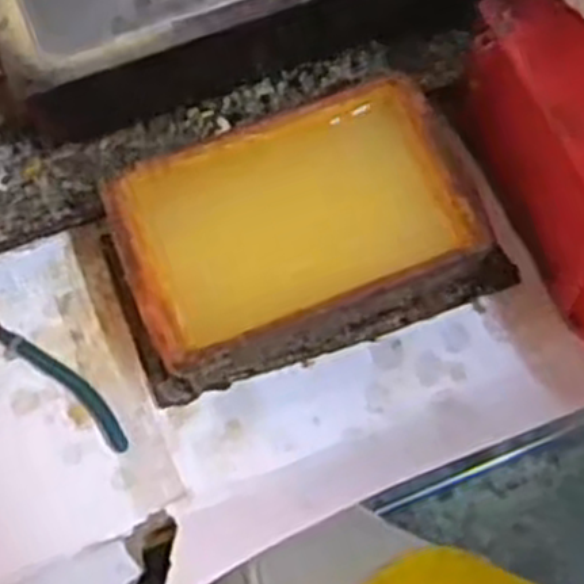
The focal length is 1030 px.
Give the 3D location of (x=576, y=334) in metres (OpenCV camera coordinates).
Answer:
(0.176, 0.026, 0.630)

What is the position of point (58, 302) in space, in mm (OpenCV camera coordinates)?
(-144, 6, 658)

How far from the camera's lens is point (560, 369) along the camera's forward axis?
64.2cm

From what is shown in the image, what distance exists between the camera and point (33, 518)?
614mm

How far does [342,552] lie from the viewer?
697mm

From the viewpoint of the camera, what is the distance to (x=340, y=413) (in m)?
0.62

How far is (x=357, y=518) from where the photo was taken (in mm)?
711

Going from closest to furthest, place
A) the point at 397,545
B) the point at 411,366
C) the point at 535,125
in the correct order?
1. the point at 535,125
2. the point at 411,366
3. the point at 397,545

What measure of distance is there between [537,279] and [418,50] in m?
0.18

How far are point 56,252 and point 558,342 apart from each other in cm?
32.3

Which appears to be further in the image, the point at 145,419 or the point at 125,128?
the point at 125,128

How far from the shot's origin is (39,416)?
63.4cm

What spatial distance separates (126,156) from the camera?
0.69 m

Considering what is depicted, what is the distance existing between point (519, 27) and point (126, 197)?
247mm

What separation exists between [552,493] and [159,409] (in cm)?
92.4

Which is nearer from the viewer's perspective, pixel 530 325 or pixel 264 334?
pixel 264 334

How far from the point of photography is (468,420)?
0.61m

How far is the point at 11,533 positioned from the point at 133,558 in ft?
0.23

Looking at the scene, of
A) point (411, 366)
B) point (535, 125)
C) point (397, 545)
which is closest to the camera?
point (535, 125)

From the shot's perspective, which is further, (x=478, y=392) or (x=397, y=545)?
(x=397, y=545)

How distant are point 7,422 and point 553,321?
337 millimetres

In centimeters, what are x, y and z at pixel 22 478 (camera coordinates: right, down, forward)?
(-15.5, 10.7, 62.3)

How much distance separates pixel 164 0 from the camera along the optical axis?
2.086ft
